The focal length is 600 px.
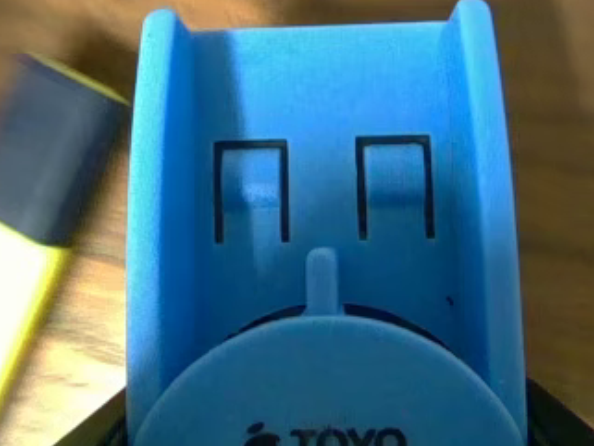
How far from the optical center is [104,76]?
136 mm

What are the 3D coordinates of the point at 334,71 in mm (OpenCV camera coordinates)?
(6, -23, 90)

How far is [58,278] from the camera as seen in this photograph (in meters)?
0.139

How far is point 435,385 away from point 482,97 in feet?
0.125

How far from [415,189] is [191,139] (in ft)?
0.110

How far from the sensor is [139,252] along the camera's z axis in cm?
7.8

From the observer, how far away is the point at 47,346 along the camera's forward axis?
0.140 meters

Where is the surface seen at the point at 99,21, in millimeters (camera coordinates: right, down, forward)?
(-44, -45, 136)

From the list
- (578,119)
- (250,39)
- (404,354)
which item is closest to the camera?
(404,354)

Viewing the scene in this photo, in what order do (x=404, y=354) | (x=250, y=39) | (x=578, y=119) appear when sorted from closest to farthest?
(x=404, y=354), (x=250, y=39), (x=578, y=119)

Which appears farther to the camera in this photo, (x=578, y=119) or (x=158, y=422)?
(x=578, y=119)

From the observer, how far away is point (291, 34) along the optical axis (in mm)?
91

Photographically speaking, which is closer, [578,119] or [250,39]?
[250,39]

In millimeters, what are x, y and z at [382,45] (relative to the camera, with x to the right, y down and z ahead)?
(13, -27, 90)

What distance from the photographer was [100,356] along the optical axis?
138 mm

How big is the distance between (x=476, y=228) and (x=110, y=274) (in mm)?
89

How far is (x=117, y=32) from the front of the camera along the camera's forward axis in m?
0.135

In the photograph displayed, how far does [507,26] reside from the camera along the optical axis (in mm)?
121

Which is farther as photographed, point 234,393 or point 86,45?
point 86,45

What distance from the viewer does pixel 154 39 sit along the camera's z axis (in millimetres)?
85

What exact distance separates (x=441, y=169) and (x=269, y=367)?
0.038m

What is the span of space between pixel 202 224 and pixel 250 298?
0.51 inches
